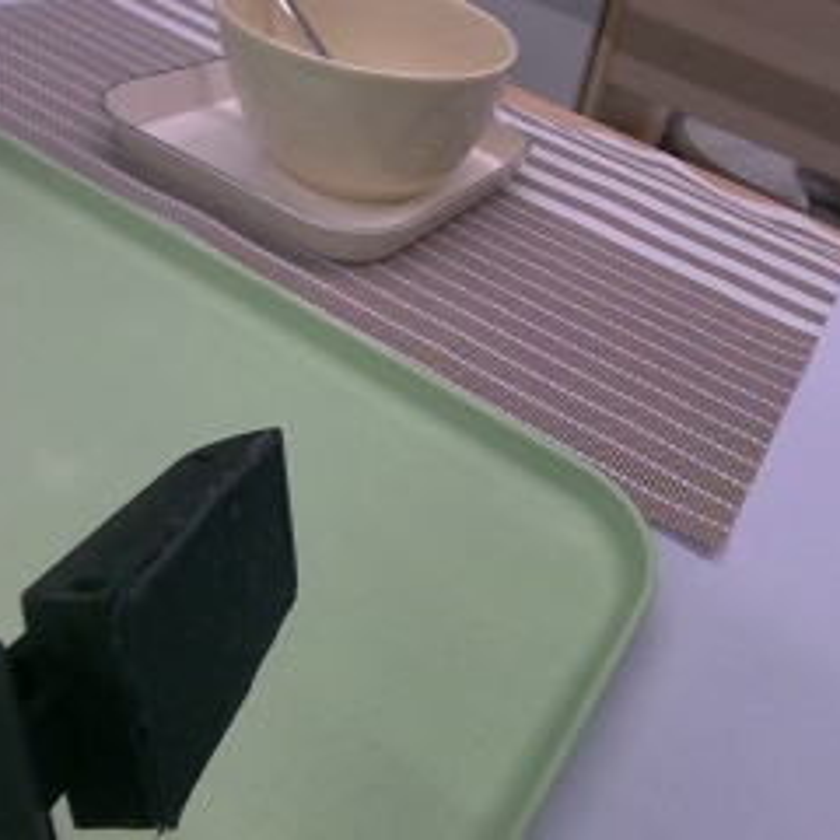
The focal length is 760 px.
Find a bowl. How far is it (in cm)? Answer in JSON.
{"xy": [369, 117], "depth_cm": 28.0}
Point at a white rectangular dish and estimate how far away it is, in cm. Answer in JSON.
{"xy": [183, 120], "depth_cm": 34.5}
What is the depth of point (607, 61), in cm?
141.9
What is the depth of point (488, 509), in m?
0.220
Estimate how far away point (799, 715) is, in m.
0.195
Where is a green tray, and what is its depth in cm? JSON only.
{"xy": [36, 344], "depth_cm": 22.4}
